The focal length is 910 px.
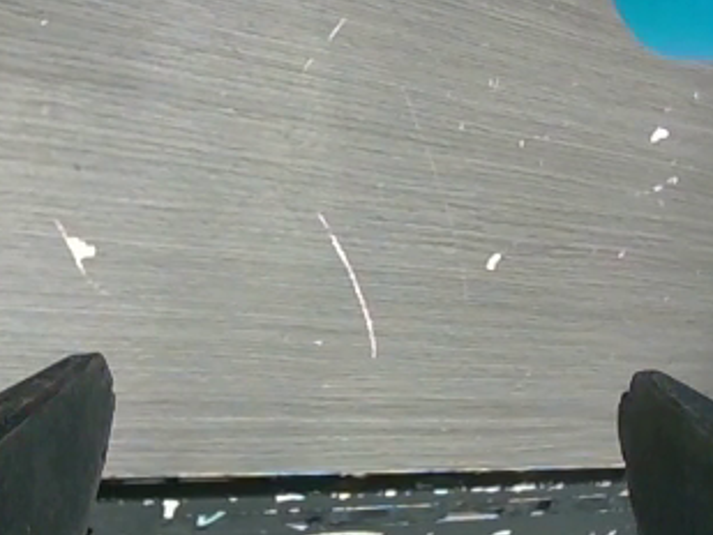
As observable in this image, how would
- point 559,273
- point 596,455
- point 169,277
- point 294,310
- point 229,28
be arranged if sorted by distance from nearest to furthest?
1. point 229,28
2. point 169,277
3. point 294,310
4. point 559,273
5. point 596,455

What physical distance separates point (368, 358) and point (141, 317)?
109 millimetres

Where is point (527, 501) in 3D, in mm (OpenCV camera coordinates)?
(95, 130, 501)

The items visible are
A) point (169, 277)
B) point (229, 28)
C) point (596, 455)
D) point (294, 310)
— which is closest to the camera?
point (229, 28)

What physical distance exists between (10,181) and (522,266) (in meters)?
0.23

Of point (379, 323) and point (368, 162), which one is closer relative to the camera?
point (368, 162)

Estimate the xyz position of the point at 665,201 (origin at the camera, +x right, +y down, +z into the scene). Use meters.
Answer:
(0.159, -0.034, 0.462)

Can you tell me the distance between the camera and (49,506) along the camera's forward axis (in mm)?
123

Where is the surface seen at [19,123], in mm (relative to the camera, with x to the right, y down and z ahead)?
(-116, -50, 313)

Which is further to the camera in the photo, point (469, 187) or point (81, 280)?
point (469, 187)

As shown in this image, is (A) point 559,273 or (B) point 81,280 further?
(A) point 559,273

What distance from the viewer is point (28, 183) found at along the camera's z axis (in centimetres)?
32.2

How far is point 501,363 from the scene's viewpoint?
0.45 meters

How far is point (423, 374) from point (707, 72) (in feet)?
0.67

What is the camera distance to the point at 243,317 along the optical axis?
379mm

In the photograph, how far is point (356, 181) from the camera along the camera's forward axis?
0.38m

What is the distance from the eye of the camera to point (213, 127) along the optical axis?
343 mm

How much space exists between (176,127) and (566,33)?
0.18 m

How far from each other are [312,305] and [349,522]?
12.4cm

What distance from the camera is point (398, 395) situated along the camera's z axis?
0.43 m

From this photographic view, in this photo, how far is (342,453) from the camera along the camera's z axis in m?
0.43

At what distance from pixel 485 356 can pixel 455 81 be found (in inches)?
5.53

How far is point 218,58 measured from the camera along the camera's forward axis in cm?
33.5
